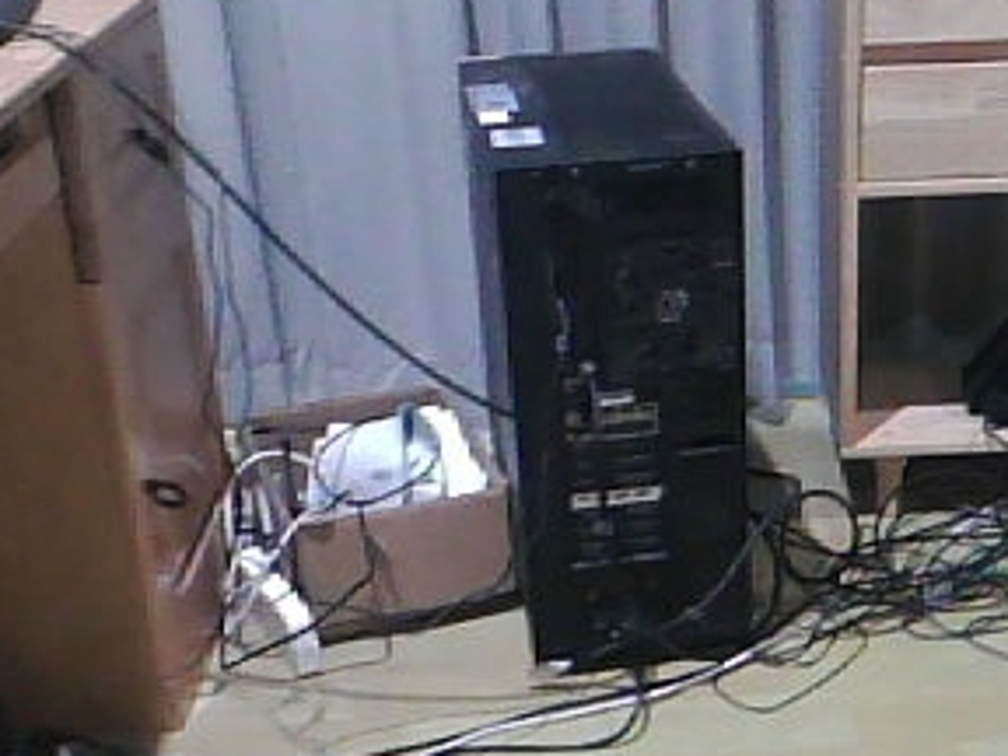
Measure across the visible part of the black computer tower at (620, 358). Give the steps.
Actual size ≈ 73.0 cm
Endpoints: (596, 53), (644, 664)
Size in the image = √((644 - 596)² + (664 - 53)²) = 613 px
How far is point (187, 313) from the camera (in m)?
1.936
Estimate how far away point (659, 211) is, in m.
1.716
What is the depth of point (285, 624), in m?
1.940
